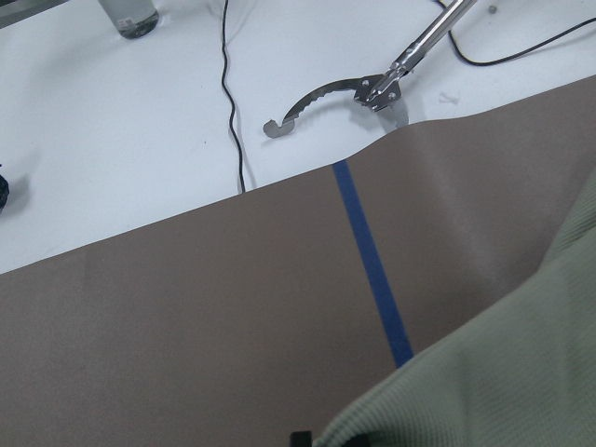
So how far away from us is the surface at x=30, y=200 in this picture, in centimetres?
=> about 52.2cm
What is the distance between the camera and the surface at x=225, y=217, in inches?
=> about 11.8in
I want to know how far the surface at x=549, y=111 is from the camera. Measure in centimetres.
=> about 27.5cm
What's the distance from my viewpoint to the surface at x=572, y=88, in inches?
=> about 11.0in
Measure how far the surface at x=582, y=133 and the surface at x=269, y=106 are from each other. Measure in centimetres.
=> about 32.8cm
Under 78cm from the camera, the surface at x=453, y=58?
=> yes
